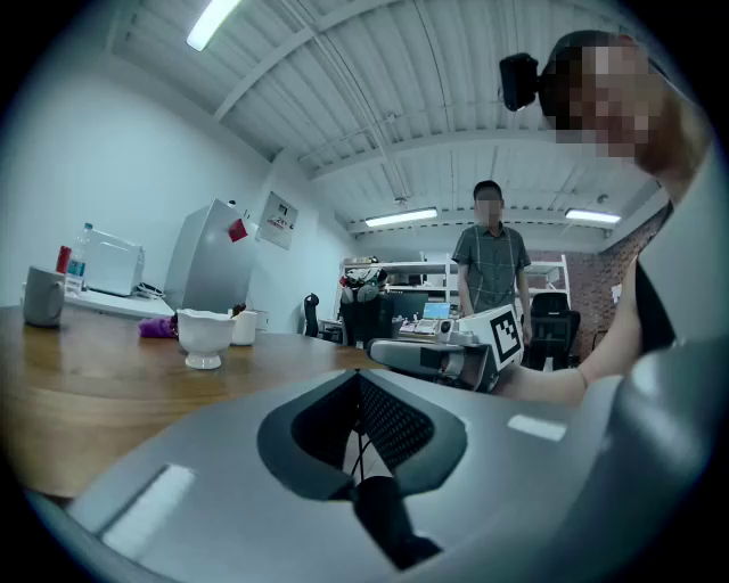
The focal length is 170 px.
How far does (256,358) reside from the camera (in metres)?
0.32

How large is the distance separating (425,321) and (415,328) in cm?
13.9

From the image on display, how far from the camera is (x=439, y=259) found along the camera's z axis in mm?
3081

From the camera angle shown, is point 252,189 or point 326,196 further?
point 326,196

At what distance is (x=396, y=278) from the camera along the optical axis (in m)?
3.08

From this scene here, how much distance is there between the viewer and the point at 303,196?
82.86 inches

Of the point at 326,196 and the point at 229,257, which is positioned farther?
the point at 326,196

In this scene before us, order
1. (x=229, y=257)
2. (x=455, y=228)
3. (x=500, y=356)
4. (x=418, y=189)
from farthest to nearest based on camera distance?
(x=455, y=228) > (x=418, y=189) > (x=229, y=257) > (x=500, y=356)

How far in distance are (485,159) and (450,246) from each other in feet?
5.39

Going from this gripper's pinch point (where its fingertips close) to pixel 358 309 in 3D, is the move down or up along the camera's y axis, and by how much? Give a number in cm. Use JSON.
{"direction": "down", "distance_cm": 8.8}

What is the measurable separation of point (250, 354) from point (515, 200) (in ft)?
11.85

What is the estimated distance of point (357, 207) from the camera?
2.92m

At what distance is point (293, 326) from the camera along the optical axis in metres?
2.10

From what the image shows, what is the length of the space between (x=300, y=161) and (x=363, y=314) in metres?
2.22

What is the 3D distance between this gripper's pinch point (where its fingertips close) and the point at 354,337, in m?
1.29

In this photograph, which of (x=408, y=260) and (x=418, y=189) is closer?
(x=418, y=189)

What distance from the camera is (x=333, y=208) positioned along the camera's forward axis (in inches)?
116.03

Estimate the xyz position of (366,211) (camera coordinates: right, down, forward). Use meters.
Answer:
(0.038, -1.455, 3.002)

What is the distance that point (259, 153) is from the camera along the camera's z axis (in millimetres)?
1583

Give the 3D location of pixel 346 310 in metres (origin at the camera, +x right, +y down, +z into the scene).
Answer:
(-0.130, 0.153, 1.283)

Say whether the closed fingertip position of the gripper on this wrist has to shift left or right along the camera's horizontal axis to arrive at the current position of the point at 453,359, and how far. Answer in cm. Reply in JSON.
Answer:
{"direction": "right", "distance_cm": 8.2}

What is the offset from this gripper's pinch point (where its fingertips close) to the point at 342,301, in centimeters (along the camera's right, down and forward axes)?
(-16.5, 2.7, 112.0)

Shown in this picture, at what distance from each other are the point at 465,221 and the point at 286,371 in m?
3.34

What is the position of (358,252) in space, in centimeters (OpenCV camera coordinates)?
(-13.0, -83.7, 373.6)

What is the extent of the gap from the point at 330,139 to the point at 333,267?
1.98 meters

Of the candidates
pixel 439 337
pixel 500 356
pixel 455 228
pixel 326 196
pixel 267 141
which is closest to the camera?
pixel 500 356

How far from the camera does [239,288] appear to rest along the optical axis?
113.2 centimetres
